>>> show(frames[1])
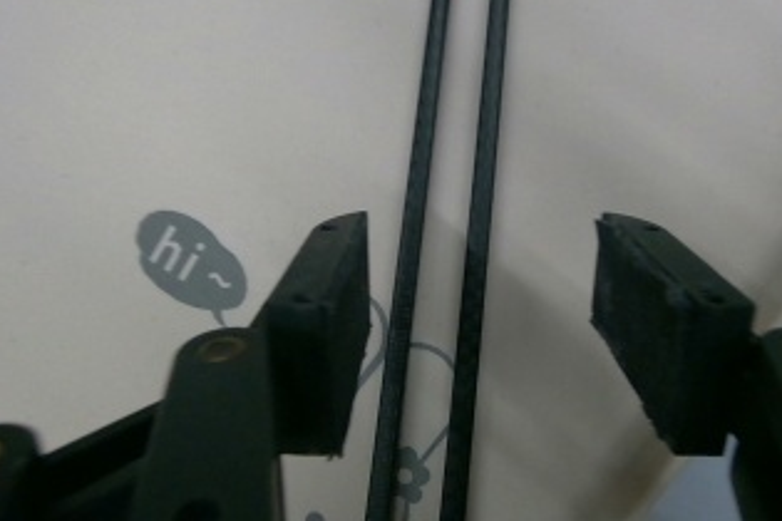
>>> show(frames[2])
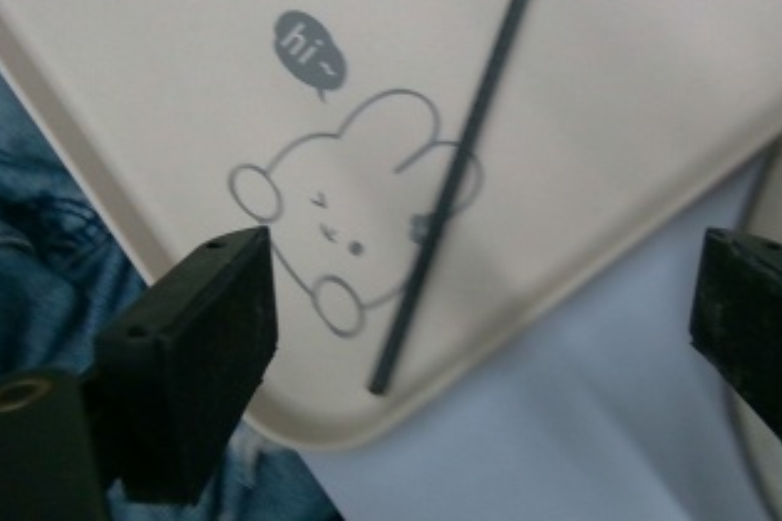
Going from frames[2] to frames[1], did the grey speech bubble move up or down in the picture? down
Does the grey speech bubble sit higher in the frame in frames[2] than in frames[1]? yes
